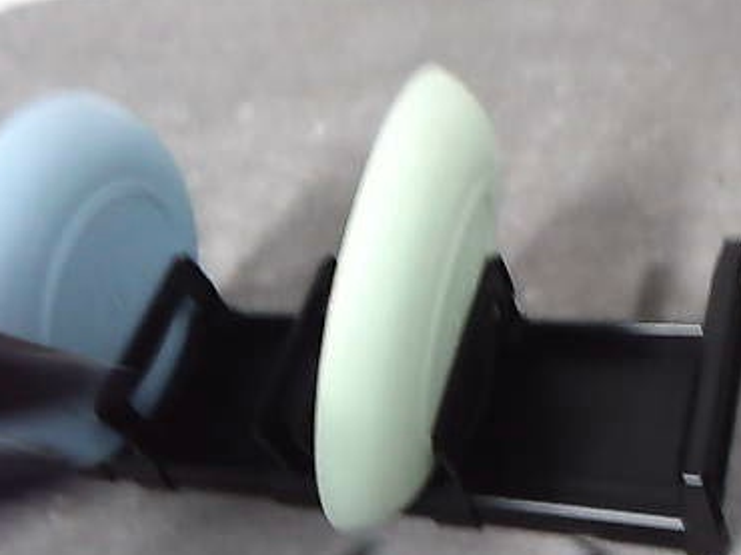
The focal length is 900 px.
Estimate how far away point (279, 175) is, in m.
0.65
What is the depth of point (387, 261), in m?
0.30
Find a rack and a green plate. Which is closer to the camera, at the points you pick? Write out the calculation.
Rack: at (613, 413), depth ~ 44.5 cm
Green plate: at (405, 301), depth ~ 30.7 cm
Comparison: 30.7 < 44.5
Closer to the camera: green plate
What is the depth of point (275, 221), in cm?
62.1
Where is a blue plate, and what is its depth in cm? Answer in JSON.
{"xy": [53, 241], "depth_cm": 40.6}
